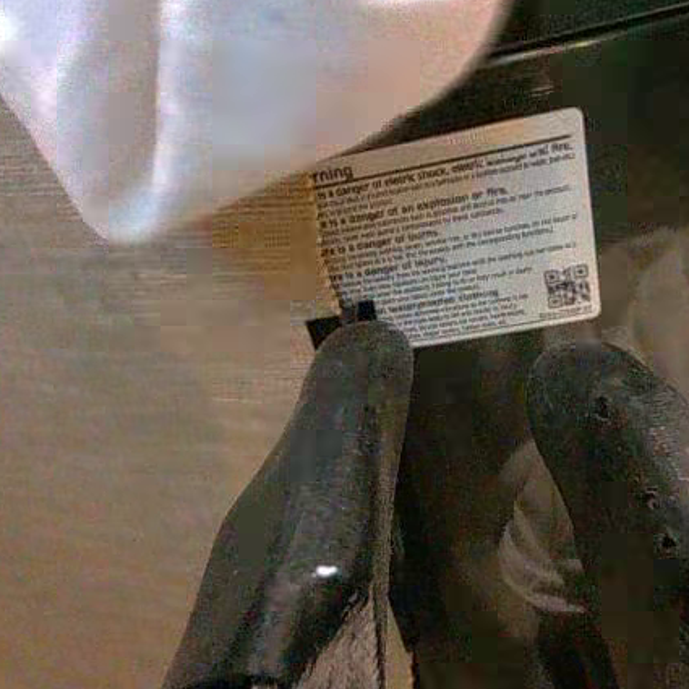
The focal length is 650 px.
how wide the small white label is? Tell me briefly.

About 6 centimeters, judging by the image.

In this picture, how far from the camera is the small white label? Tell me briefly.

Maybe 13 centimeters.

